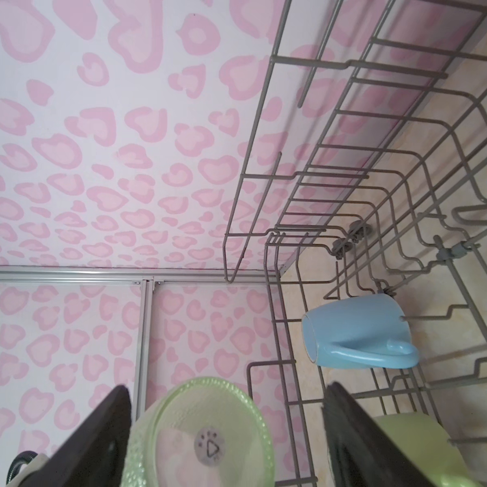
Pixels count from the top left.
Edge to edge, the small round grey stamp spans 1.1 cm.
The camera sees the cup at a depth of 10.6 cm.
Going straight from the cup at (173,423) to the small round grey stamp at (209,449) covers 1.6 cm.
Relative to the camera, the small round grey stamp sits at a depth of 10.3 cm.
